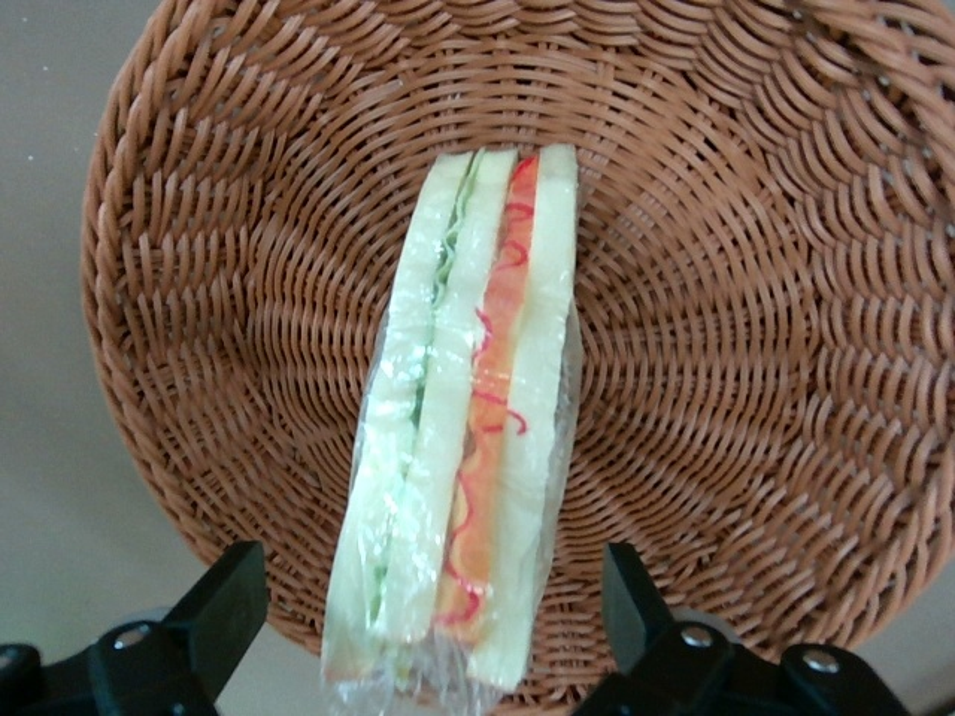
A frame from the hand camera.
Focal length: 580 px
**Relative distance to fingertips: is the basket at (776, 375) or the sandwich at (464, 449) closer?**
The sandwich

